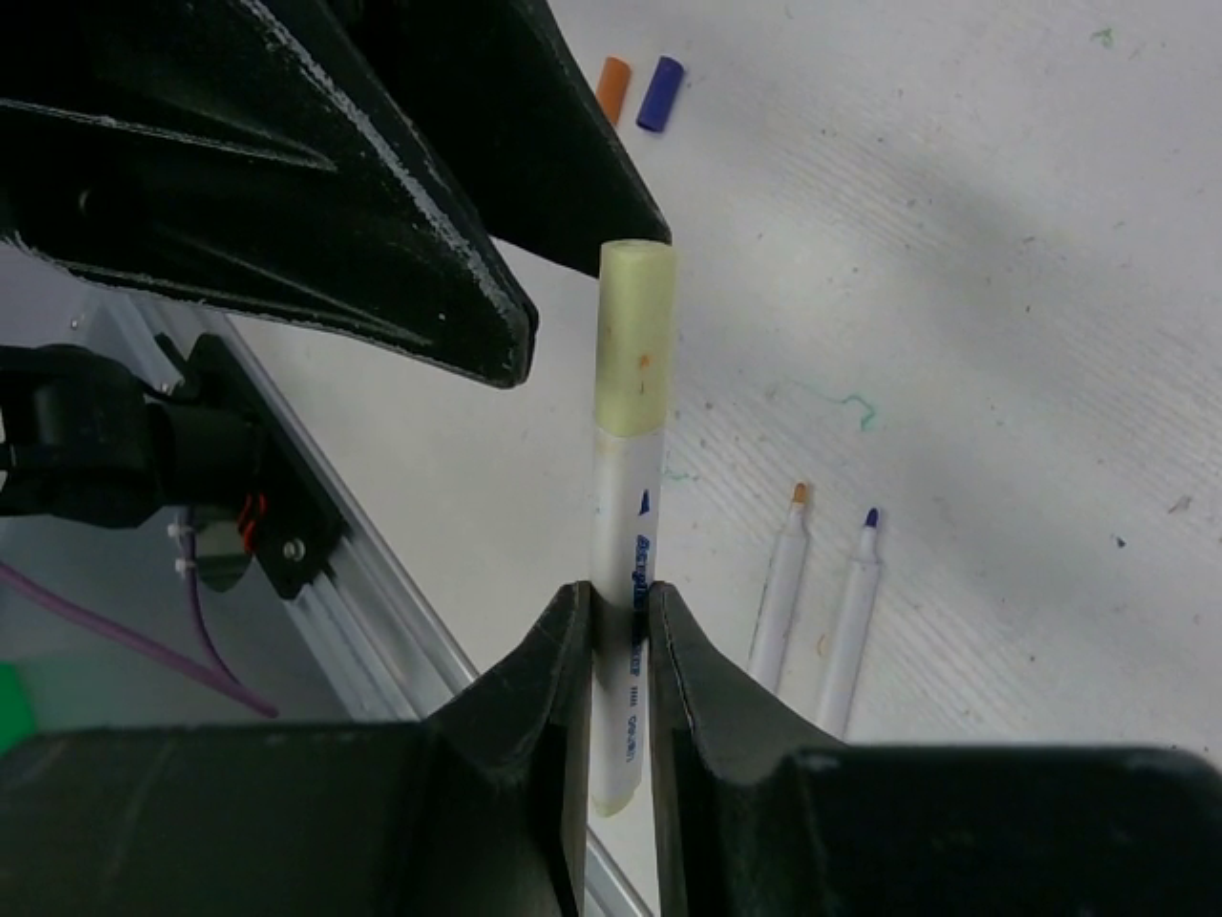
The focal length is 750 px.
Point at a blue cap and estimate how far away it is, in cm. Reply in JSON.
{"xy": [669, 77], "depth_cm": 33.4}
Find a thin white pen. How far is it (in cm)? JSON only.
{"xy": [638, 268], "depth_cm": 11.5}
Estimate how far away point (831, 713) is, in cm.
29.3
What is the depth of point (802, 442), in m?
0.303
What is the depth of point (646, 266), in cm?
11.5
